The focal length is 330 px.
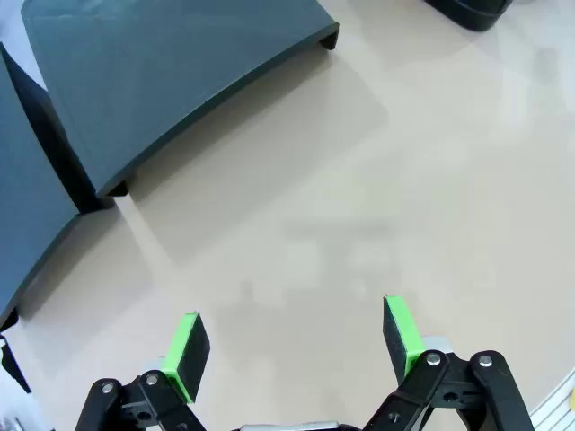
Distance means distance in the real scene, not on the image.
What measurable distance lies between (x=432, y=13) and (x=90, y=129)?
321 mm

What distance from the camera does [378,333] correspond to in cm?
23.3

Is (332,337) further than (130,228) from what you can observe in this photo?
No

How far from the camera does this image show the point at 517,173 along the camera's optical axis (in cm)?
22.7

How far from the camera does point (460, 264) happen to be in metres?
0.229

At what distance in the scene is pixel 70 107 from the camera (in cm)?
20.9

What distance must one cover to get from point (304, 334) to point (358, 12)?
292mm

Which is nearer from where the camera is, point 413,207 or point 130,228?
point 413,207

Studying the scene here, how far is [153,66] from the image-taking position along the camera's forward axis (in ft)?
0.672

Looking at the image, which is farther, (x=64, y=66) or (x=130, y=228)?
(x=130, y=228)

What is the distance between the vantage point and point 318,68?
0.261 meters

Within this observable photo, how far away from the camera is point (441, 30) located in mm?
248

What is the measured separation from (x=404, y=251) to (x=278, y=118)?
0.482 feet

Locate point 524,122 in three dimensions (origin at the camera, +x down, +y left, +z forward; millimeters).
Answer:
(-88, -208, 229)

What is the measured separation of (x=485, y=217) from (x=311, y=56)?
201 millimetres

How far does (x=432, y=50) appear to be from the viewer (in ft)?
0.813

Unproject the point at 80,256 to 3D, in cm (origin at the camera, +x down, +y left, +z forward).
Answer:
(3.5, 21.1, 28.1)

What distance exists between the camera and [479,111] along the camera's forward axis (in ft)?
0.777

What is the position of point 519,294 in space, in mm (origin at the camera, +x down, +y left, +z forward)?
(61, -188, 217)

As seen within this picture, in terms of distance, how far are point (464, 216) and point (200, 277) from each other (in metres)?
0.217

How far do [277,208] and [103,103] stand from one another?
16.0 cm
